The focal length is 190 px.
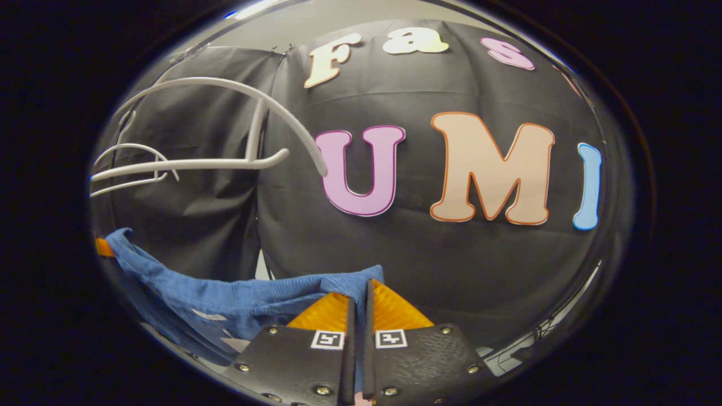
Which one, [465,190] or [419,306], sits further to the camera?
[419,306]

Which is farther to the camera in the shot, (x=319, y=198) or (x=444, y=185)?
(x=319, y=198)

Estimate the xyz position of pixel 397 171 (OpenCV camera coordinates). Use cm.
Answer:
(8.6, -10.2, 42.9)

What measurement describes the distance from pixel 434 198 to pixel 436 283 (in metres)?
0.273

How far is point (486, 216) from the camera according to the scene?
35.8cm

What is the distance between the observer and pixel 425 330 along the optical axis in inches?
2.44

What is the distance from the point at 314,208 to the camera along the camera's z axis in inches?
22.29

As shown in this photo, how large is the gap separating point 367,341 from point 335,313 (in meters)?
0.034

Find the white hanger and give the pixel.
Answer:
(256,129)

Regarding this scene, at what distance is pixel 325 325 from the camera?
0.256ft

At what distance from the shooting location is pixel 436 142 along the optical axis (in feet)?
1.202

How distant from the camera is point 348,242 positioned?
1.748ft

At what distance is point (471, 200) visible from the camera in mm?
365

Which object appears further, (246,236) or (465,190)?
(246,236)

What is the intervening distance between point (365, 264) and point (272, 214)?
436mm

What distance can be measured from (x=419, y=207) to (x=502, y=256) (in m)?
0.282

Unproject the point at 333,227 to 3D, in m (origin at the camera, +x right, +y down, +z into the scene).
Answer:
(-0.092, 0.070, 0.548)

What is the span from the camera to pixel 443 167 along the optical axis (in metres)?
0.375
